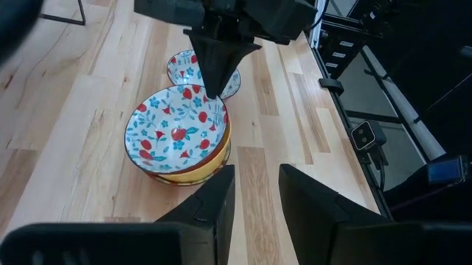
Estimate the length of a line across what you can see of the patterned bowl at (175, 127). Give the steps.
Actual span ≈ 12.0 cm
Edges: (126, 153), (223, 104)
Span in pixels = √((223 − 126)² + (153 − 104)²) = 109 px
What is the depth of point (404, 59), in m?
2.156
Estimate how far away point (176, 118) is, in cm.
31.8
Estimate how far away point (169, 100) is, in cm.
30.9
